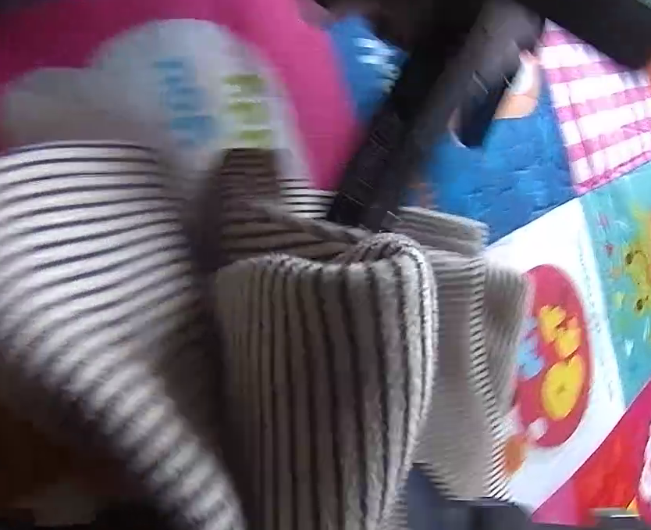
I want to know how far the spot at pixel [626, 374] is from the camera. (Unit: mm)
457 millimetres
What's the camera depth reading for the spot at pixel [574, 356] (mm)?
406 millimetres
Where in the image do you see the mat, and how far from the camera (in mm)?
[167, 34], 243 millimetres
